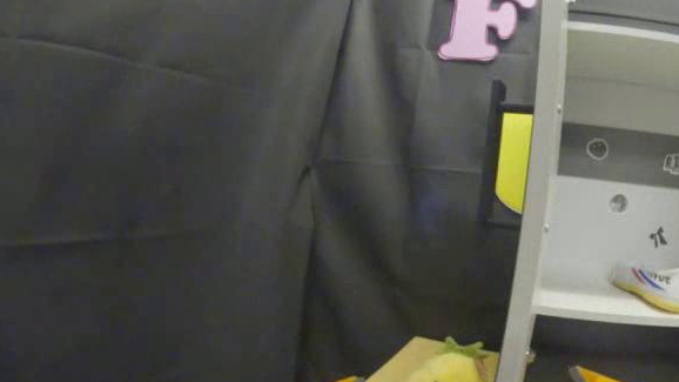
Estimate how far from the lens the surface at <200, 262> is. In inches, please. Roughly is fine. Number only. 35
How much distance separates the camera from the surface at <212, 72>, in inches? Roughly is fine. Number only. 34
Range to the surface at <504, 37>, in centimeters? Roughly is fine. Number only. 98
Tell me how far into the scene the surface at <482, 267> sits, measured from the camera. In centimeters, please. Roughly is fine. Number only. 101
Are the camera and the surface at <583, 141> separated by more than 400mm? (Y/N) Y
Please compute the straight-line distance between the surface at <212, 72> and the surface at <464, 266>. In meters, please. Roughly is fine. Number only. 0.92
